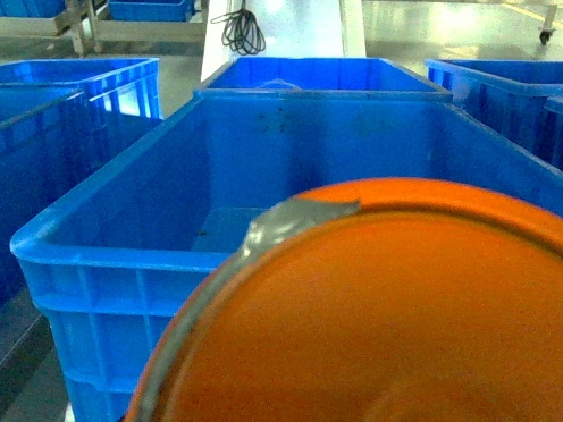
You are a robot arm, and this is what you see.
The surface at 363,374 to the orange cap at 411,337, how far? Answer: Best guess: 1.4 cm.
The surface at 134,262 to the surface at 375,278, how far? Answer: Best guess: 12.3 cm.
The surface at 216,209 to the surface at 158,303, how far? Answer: Best guess: 42.5 cm.
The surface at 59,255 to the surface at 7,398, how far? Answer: Best guess: 21.8 cm.
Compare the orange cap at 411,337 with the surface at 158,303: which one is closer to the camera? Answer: The orange cap at 411,337 is the nearer one.
